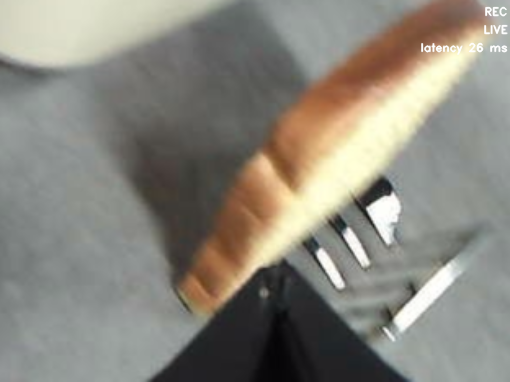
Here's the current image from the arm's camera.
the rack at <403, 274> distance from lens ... 38.3 cm
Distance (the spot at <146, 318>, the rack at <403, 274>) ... 13.0 cm
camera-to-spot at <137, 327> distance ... 32.0 cm
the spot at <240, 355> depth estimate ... 10.0 cm
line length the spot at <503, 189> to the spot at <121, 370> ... 23.1 cm
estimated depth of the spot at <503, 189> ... 43.0 cm
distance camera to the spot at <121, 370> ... 31.1 cm
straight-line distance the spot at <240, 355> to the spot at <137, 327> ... 22.7 cm
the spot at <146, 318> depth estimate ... 32.2 cm
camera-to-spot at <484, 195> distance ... 42.3 cm
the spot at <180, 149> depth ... 35.6 cm
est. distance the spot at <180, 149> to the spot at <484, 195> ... 17.1 cm
